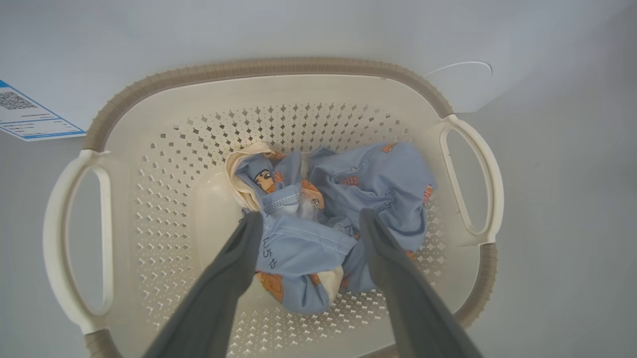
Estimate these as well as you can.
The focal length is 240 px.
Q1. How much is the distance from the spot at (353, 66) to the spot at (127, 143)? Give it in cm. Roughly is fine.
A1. 19

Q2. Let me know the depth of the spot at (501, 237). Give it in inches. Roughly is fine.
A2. 13

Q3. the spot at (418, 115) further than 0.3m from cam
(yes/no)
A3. no

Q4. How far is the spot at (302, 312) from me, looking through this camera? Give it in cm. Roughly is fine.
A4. 21

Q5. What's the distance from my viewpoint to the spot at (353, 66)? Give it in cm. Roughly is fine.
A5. 21

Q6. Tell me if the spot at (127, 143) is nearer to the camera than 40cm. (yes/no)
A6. yes

